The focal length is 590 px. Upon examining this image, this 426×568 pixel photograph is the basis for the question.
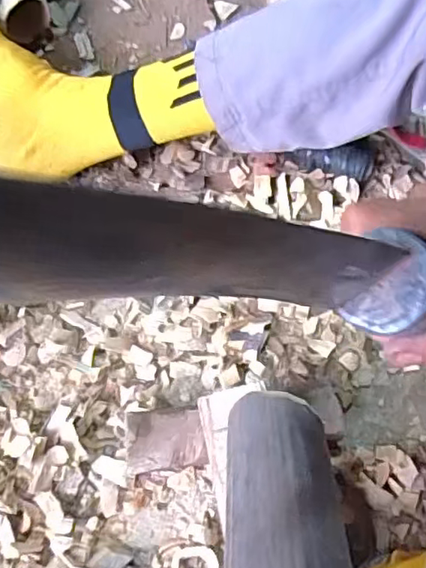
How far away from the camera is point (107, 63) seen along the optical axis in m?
0.596

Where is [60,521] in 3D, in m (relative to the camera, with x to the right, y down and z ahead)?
(-0.111, 0.173, 0.440)

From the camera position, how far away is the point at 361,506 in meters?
0.450

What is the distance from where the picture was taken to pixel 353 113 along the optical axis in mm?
456

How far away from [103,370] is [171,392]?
0.191 feet

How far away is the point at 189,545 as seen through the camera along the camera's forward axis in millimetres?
440

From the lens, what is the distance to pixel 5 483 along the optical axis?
1.447 feet

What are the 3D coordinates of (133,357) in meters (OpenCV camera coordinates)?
(-0.066, 0.060, 0.491)

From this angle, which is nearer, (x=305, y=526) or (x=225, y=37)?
(x=305, y=526)

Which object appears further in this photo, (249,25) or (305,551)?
(249,25)

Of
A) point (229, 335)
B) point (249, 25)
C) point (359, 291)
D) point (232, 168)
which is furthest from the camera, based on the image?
point (232, 168)

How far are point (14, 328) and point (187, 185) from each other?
7.66 inches

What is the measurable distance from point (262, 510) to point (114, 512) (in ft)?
0.636

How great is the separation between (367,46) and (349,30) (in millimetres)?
18

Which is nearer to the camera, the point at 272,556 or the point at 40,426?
the point at 272,556

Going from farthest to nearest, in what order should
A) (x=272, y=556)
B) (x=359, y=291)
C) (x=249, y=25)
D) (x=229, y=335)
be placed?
(x=229, y=335) > (x=249, y=25) > (x=272, y=556) > (x=359, y=291)

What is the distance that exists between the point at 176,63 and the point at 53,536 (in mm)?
376

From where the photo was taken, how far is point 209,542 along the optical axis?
1.440 feet

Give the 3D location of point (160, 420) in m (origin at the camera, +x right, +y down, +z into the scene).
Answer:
(-0.039, 0.101, 0.444)

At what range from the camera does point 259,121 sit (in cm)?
47.6

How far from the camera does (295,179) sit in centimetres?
53.8

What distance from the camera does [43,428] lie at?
18.41 inches

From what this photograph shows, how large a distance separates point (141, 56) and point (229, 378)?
0.347 meters
